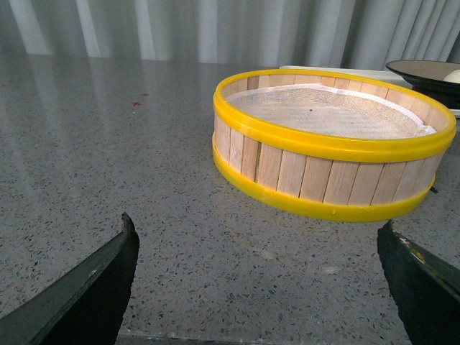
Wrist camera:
Only counting the approach direction, the yellow-rimmed wooden steamer basket near (x=333, y=177) is forward of the fingertip plane by 10 centimeters.
The yellow-rimmed wooden steamer basket near (x=333, y=177) is positioned to the gripper's right.
